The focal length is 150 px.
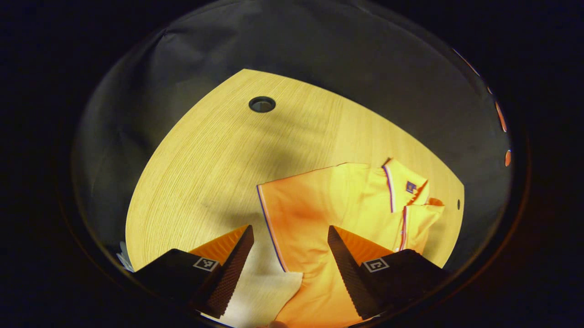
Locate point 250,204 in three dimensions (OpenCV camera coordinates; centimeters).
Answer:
(-6.1, 6.3, 20.0)

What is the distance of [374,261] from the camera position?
0.064 meters

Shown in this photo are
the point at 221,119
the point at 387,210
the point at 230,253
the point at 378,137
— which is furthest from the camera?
the point at 378,137

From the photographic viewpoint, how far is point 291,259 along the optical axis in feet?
0.571

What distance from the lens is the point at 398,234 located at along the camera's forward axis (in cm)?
20.4

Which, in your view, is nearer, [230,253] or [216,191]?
[230,253]

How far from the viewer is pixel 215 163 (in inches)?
8.43

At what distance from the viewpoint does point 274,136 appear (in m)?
0.254

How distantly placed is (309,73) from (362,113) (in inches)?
7.30

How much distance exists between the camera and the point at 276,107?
0.932 ft

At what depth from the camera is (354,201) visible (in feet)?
0.750

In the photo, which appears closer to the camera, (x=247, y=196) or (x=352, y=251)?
(x=352, y=251)

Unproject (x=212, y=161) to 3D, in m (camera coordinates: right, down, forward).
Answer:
(-0.130, -0.010, 0.214)

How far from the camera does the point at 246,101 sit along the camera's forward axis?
27.9 cm

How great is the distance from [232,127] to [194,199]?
0.160 meters

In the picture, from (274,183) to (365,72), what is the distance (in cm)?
34.3

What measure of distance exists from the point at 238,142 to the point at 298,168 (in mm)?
114
